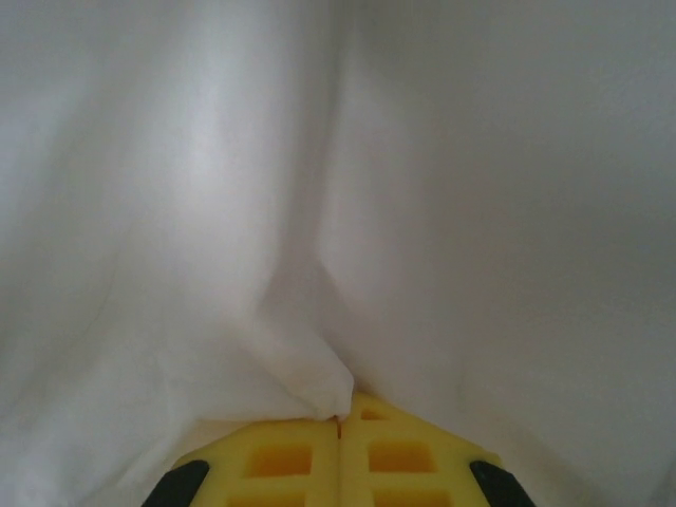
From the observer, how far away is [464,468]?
0.061 metres

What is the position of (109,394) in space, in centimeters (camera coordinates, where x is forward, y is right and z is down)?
(11.7, -6.5, 3.9)

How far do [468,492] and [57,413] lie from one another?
11.5 cm

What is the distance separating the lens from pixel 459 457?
6.4cm

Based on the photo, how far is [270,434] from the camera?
72mm

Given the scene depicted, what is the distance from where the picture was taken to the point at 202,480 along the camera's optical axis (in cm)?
5.9

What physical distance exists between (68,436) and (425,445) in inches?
4.08

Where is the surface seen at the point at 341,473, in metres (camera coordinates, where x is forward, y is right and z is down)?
(0.061, 0.001, 0.032)

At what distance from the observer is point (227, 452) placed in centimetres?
6.6

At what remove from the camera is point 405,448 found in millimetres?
71

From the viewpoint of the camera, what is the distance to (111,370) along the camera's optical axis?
0.118 meters

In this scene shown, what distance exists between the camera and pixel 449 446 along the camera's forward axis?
0.067m

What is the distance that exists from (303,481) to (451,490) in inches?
0.82

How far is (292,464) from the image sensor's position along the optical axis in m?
0.072

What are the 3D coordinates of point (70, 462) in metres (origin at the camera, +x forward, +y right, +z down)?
(0.115, -0.075, 0.057)
